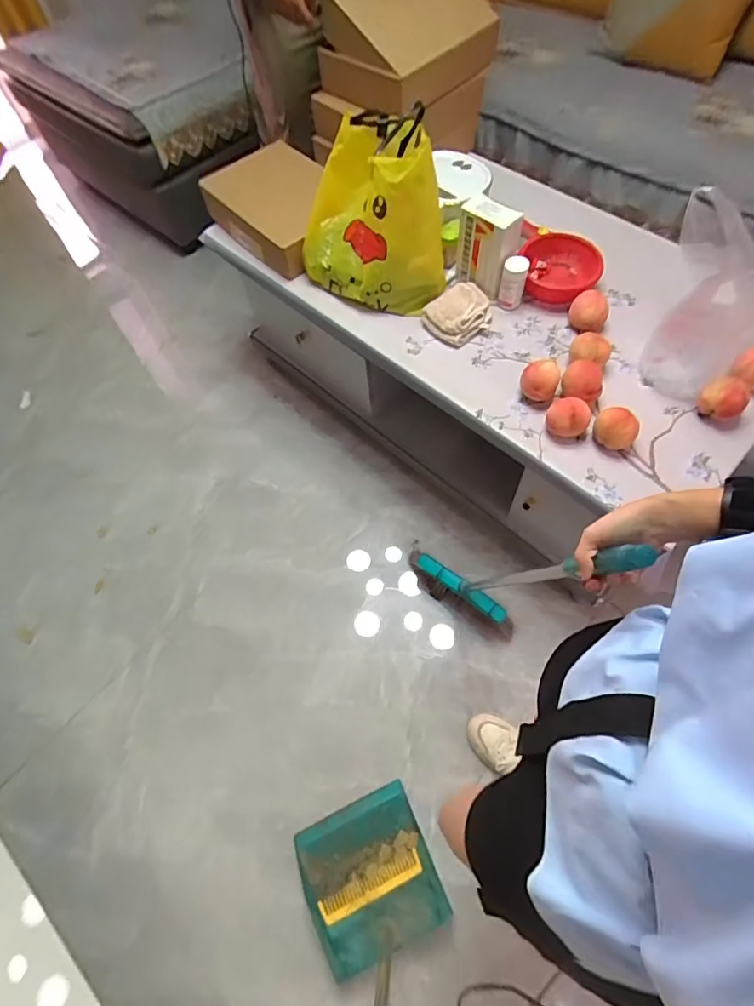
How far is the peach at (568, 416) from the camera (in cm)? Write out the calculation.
Endpoints: (545, 418), (591, 418)
Actual size ~ 8.5 cm
Size in pixels = 591 - 545 = 46 px
Focal length ~ 500 px
Distance from the camera = focal length * actual size / size in pixels = 500 * 8.5 / 46 = 92.4 cm
